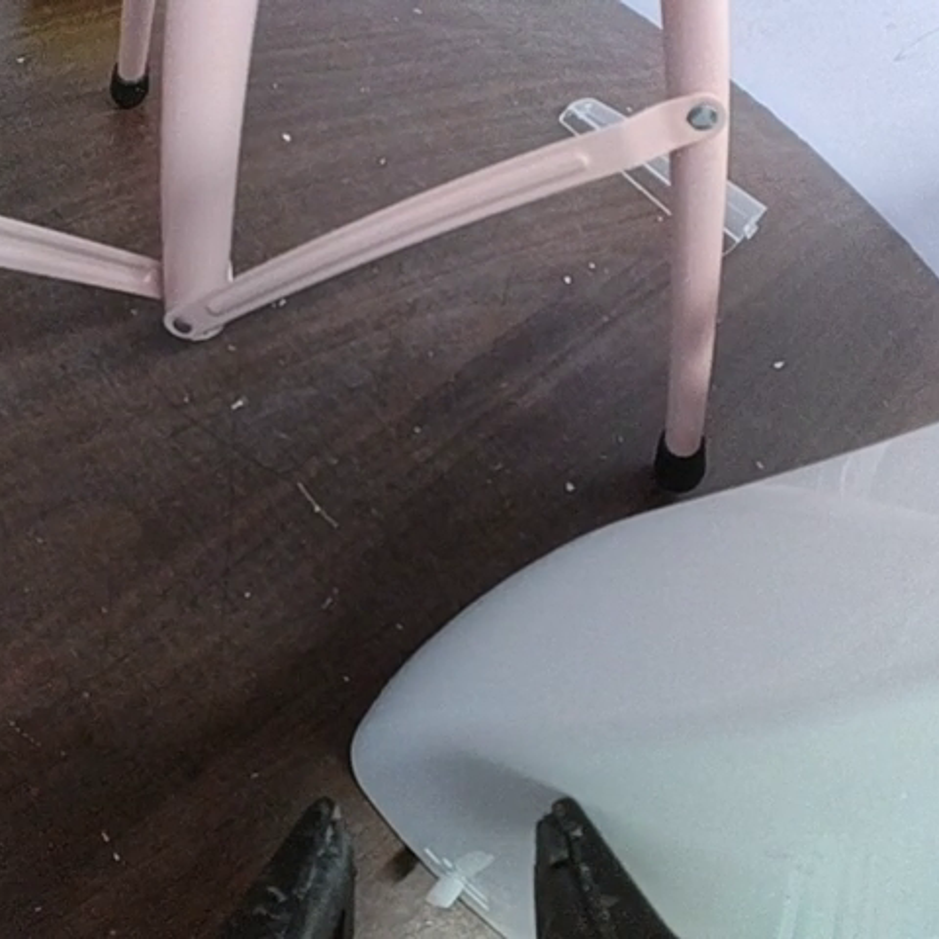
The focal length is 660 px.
Viewed through the wrist-mounted camera, the pink tripod-legged metal music stand at <208, 30> is displaced vertically from the gripper's boresight by 0.126m up.
Along the tool axis, the pink tripod-legged metal music stand at <208, 30> sits beyond the tool tip by 0.067m.
Centering the tool tip on the pink tripod-legged metal music stand at <208, 30> calls for a sideways translation of 0.047m left.
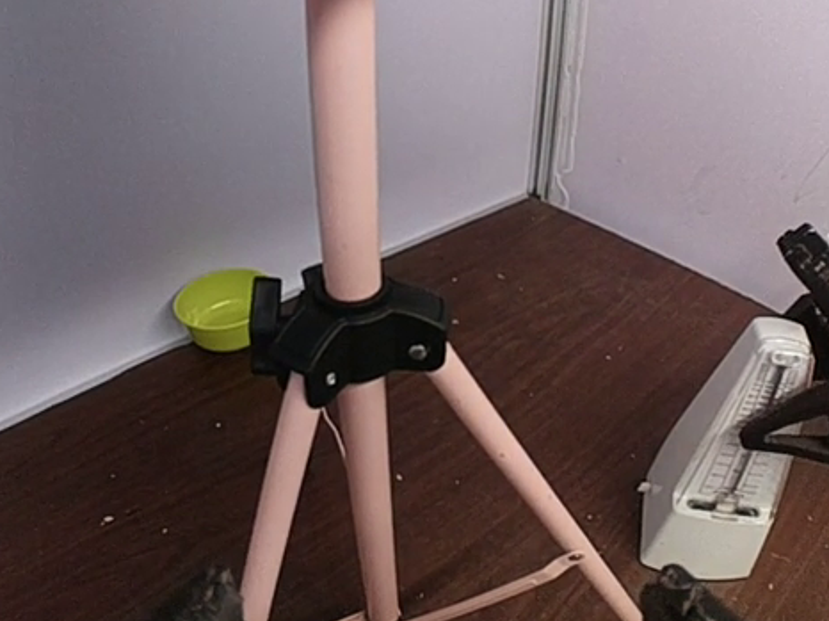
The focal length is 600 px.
Along the tool axis, the pink stick at <454, 381> sits beyond the tool tip by 0.120m.
Centering the tool tip on the pink stick at <454, 381> calls for a sideways translation of 0.004m right.
